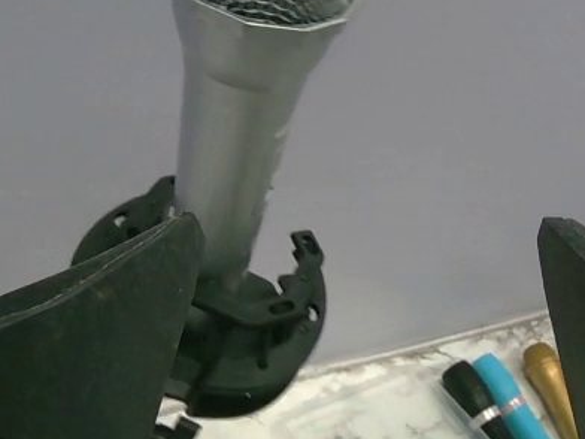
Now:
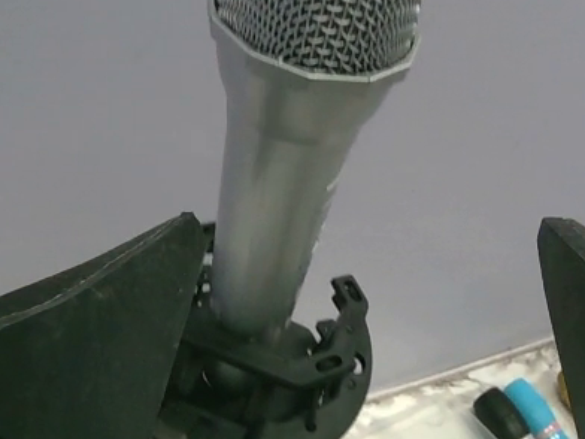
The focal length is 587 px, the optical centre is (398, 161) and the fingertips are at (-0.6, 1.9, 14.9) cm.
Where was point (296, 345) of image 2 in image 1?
[255, 294]
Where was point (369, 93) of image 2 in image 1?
[307, 43]
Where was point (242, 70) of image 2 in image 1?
[194, 19]
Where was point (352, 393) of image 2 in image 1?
[304, 337]
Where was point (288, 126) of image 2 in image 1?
[238, 72]
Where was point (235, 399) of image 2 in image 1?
[194, 339]
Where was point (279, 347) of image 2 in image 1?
[238, 294]
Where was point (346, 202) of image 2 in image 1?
[311, 165]
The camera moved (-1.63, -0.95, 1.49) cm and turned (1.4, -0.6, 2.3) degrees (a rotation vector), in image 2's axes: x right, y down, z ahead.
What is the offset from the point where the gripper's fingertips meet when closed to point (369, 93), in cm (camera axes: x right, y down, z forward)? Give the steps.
In image 1: (307, 43)
Lens distortion: small
Without the rotation = (307, 43) rotated by (-1.4, 0.6, -2.3) degrees = (309, 62)
Parallax in x = 309 − 369 = -60 px
Pixels from centre = 309 − 398 = -89 px
Depth = (focal length × move right − pixels from centre × move ahead) ÷ parallax = (587 × (-1.63) − (-89) × 1.49) ÷ (-60) = (-956.81 − (-132.61)) ÷ (-60) = -824.2 ÷ (-60) = 13.7 cm
Right of the camera = (x − centre x) × depth ÷ focal length = (369 − 398) × 13.7 ÷ 587 = -0.7 cm
Down from the camera = (y − centre y) × depth ÷ focal length = (93 − 161) × 13.7 ÷ 587 = -1.6 cm
Offset = (right, down, depth) − fingertips = (-0.7, -1.6, 13.7) − (-0.6, 1.9, 14.9) = (-0.1, -3.5, -1.2) cm
Would closing now pinch that exact spot? no
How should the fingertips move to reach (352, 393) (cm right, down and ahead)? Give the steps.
In image 1: (304, 337)
Lens distortion: small
Without the rotation = (304, 337) rotated by (-1.4, 0.6, -2.3) degrees = (317, 356)
Parallax in y = 356 − 393 = -37 px
Pixels from centre = 356 − 161 = 195 px
Depth = (focal length × move down − pixels from centre × move ahead) ÷ parallax = (587 × (-0.95) − 195 × 1.49) ÷ (-37) = (-557.65 − 290.55) ÷ (-37) = -848.2 ÷ (-37) = 22.9 cm
Right of the camera = (x − centre x) × depth ÷ focal length = (352 − 398) × 22.9 ÷ 587 = -1.8 cm
Down from the camera = (y − centre y) × depth ÷ focal length = (393 − 161) × 22.9 ÷ 587 = 9.1 cm
Offset = (right, down, depth) − fingertips = (-1.8, 9.1, 22.9) − (-0.6, 1.9, 14.9) = (-1.2, 7.2, 8.0) cm
Would closing now pinch that exact spot? no
